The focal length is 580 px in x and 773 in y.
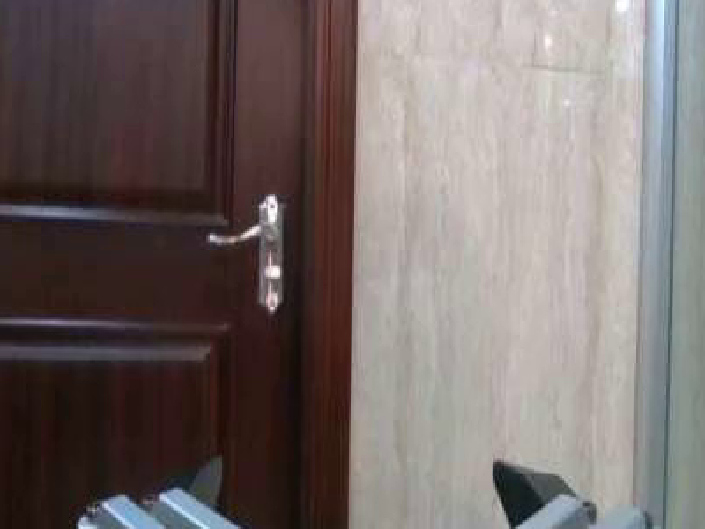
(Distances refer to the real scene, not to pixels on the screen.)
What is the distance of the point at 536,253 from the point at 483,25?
0.29 m

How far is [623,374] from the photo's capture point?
99.0 cm

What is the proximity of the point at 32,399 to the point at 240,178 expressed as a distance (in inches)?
17.06

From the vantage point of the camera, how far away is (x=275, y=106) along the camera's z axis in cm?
98.7

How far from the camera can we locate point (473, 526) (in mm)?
935

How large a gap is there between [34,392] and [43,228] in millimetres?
200

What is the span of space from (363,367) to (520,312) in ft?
0.89

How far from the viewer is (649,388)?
3.183ft

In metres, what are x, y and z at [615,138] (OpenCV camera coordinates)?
(0.449, -0.160, 0.996)

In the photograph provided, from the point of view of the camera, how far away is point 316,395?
882 millimetres

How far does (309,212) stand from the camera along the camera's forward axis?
0.93m

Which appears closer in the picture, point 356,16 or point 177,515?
point 177,515

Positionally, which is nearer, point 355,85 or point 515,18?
point 355,85

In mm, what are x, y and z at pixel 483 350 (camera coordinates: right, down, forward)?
(215, 105, 945)

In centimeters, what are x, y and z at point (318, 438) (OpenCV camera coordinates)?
(-5.2, 20.1, 87.8)

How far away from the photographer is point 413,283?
3.038 ft

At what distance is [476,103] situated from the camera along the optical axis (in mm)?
954

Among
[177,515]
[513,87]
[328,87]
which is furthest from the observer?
[513,87]

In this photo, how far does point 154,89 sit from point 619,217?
2.633 feet

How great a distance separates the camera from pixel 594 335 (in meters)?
0.98

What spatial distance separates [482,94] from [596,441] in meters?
0.48

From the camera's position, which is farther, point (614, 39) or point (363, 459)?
point (614, 39)

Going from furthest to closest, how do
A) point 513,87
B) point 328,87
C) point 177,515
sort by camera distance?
point 513,87 > point 328,87 > point 177,515
